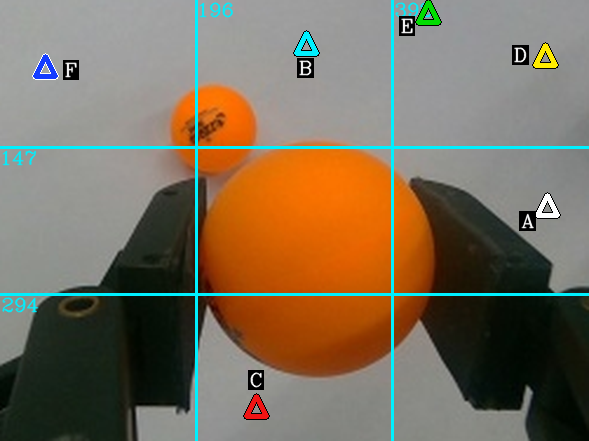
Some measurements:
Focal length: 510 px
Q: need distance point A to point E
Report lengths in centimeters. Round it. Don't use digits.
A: Fifteen centimetres
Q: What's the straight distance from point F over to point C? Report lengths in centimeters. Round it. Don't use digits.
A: Twenty centimetres
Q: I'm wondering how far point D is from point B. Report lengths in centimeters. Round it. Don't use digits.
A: Seventeen centimetres
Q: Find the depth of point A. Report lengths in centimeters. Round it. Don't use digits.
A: Twenty-nine centimetres
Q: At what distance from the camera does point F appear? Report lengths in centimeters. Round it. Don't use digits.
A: Twenty-six centimetres
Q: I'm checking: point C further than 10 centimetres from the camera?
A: Yes
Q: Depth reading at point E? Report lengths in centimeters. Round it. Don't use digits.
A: Thirty-five centimetres
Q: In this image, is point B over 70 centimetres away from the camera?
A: No
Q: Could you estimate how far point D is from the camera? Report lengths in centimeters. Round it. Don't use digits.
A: Thirty-five centimetres
